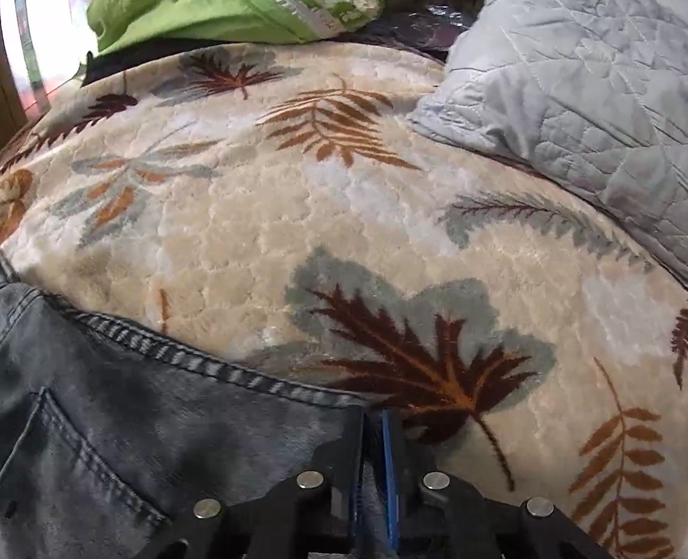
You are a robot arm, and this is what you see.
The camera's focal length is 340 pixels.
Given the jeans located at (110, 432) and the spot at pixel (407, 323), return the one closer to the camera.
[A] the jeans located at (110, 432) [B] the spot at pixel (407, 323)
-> A
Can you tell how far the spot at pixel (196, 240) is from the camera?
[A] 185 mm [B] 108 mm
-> A
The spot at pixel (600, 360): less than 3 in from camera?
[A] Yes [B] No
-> B
